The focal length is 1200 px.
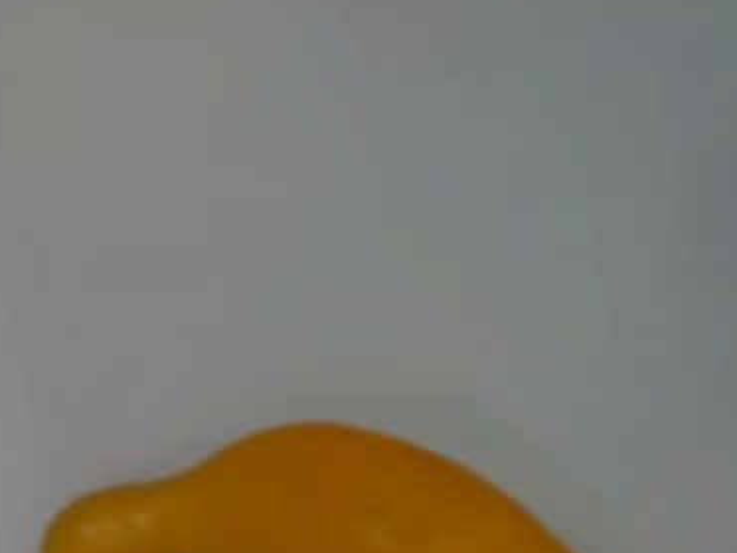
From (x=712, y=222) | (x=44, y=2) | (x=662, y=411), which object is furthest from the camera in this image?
(x=44, y=2)

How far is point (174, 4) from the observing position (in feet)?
1.120

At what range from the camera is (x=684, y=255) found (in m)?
0.285

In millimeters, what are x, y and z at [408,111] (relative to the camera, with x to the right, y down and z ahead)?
(10, -43, 315)

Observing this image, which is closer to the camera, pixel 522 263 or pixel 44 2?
pixel 522 263

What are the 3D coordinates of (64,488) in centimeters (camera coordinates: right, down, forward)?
(-6.3, 4.4, 24.7)

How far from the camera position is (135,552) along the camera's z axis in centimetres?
22.4

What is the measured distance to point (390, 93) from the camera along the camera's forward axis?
1.046 ft

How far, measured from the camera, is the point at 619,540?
0.788ft

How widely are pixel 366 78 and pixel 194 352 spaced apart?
97mm

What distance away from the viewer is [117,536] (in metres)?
0.224

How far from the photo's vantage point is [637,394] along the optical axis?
261 mm

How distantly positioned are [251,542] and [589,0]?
194mm

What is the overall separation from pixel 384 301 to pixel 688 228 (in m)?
0.075

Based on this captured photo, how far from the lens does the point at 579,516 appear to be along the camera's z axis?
243 millimetres

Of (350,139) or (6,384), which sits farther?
(350,139)

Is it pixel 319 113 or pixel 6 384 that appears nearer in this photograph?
pixel 6 384

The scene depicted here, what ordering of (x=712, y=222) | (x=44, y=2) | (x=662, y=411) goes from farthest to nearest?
1. (x=44, y=2)
2. (x=712, y=222)
3. (x=662, y=411)

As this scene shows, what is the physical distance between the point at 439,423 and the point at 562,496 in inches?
1.16

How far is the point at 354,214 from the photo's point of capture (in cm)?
29.3

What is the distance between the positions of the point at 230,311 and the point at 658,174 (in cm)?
11.1

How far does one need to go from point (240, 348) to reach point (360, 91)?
0.285 feet

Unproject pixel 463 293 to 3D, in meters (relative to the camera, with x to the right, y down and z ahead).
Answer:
(0.022, 0.004, 0.278)
